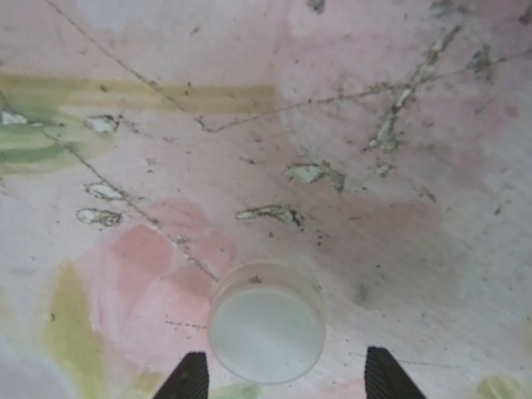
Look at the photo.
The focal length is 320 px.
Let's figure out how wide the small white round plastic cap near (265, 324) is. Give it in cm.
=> About 3.8 cm across.
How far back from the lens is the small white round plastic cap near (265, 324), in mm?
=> About 101 mm from the camera.
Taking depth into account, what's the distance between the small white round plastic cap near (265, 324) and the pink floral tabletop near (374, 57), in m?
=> Best guess: 0.081 m.
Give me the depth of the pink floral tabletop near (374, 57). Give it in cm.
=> 8.4 cm.
